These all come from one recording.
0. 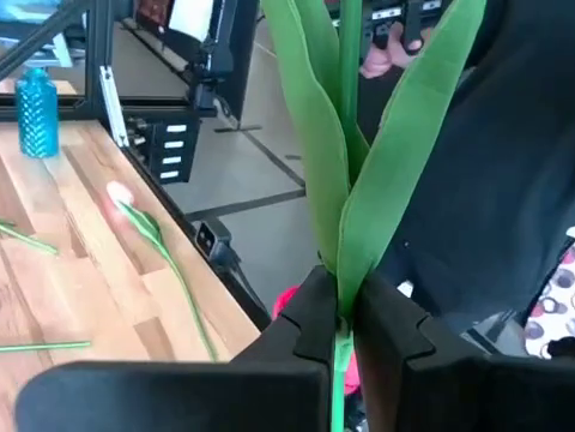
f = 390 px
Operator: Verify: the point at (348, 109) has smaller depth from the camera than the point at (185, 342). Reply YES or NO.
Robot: YES
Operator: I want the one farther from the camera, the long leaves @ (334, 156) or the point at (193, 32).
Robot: point at (193, 32)
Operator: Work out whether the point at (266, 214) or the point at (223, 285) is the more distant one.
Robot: point at (266, 214)
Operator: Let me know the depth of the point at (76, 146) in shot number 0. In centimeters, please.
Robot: 71.7
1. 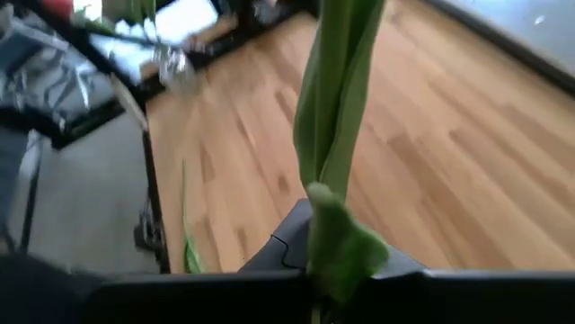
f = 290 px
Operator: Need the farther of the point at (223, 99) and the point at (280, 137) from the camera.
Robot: point at (223, 99)
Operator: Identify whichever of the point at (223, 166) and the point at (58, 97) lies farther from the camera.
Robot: point at (58, 97)
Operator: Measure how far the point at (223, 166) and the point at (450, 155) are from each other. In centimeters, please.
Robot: 42.4
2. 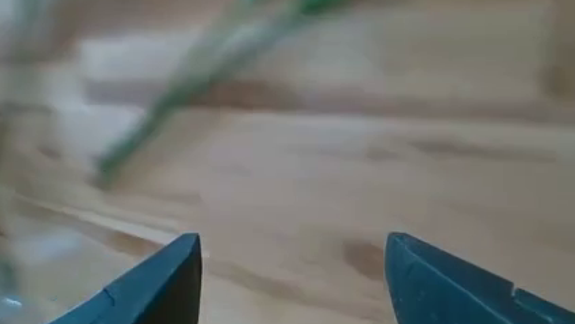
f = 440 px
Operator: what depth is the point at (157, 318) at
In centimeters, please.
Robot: 6.7
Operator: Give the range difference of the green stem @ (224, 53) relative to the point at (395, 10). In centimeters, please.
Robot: 5.0
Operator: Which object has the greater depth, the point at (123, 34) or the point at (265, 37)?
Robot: point at (123, 34)
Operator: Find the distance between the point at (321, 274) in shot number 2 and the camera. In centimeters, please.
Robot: 22.1
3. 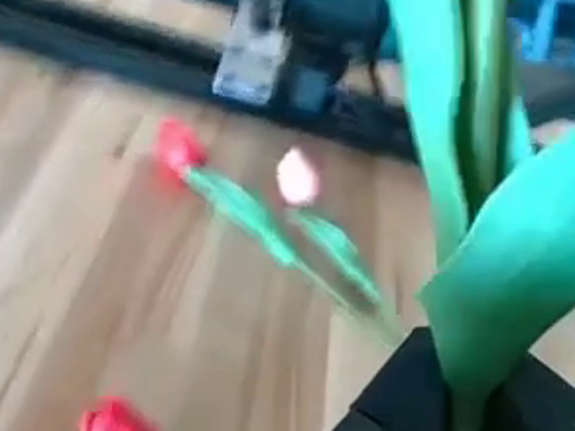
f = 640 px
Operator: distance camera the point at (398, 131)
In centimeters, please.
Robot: 61.3
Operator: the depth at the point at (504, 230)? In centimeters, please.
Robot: 7.4
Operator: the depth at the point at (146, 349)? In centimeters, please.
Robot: 41.0
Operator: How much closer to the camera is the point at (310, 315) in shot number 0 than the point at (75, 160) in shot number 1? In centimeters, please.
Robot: 213.3
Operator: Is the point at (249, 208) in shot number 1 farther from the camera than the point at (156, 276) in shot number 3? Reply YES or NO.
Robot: YES
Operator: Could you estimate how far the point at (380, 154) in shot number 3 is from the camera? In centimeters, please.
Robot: 62.0
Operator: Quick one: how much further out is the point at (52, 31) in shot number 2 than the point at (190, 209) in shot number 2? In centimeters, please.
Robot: 5.3
